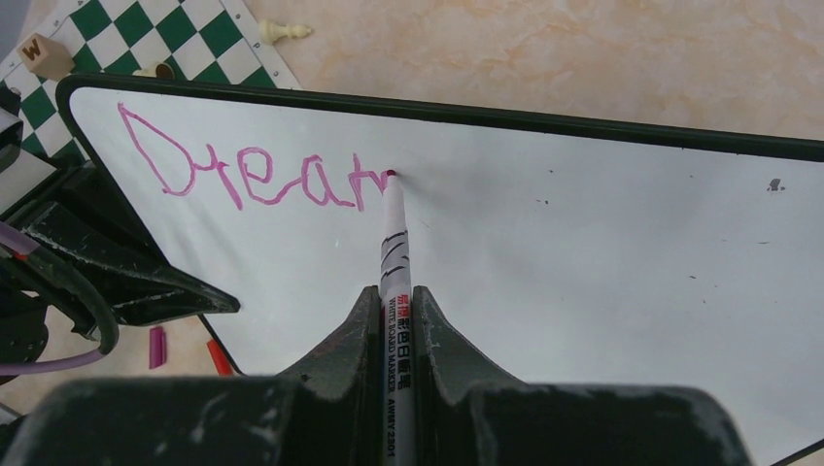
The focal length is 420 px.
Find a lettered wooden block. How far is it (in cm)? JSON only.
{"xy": [39, 52], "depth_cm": 42.6}
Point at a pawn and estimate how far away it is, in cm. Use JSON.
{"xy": [282, 31], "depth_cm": 40.6}
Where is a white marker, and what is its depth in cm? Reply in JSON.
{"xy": [394, 233], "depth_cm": 14.7}
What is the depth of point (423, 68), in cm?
38.7
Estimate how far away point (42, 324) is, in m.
0.32
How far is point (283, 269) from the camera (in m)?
0.24
